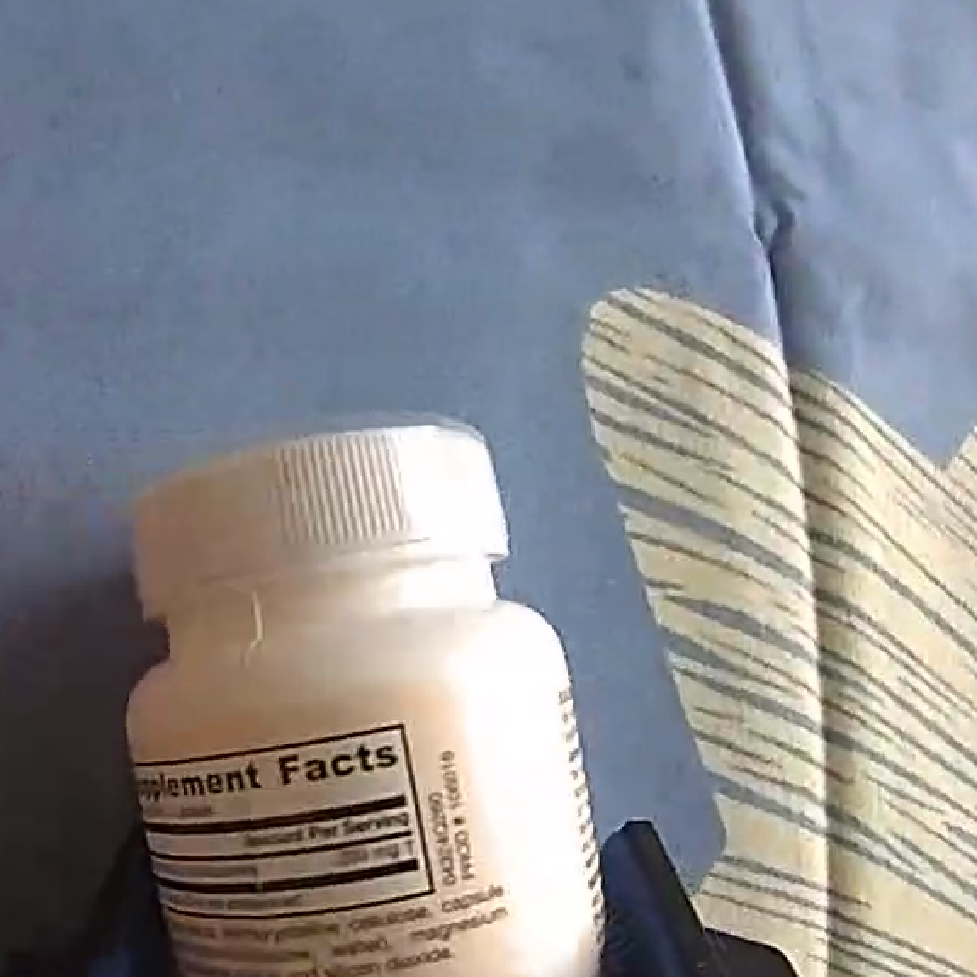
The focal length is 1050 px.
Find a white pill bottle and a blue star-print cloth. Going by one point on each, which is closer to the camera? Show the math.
White pill bottle: at (374, 841), depth ≈ 9.0 cm
Blue star-print cloth: at (48, 163), depth ≈ 13.3 cm
Depths: 9.0 < 13.3
Answer: white pill bottle
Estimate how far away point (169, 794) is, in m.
0.097
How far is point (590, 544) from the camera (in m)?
0.149
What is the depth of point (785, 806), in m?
0.153
